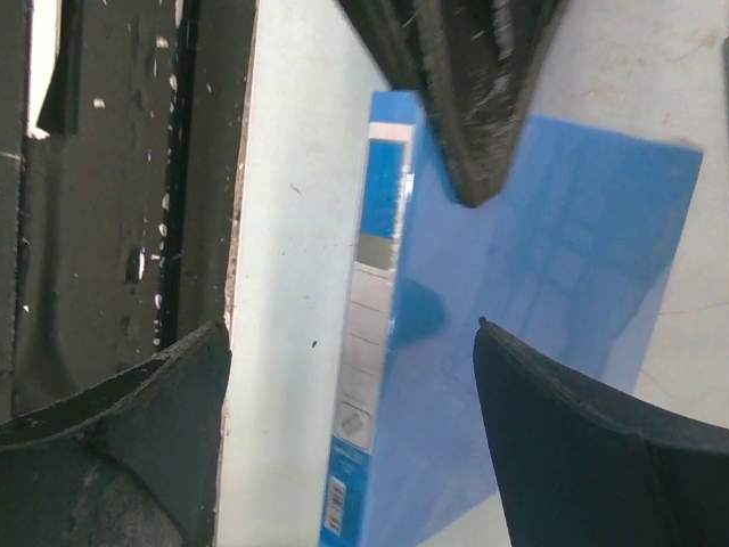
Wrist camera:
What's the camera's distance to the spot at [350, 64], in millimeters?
Approximately 243 mm.

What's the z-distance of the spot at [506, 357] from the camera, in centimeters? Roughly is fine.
Looks like 12 cm.

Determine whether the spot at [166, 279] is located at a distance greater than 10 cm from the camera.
yes

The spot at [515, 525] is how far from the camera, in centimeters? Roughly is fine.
Its depth is about 11 cm.

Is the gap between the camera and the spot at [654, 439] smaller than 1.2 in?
no

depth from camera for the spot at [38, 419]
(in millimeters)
Estimated at 76 mm.

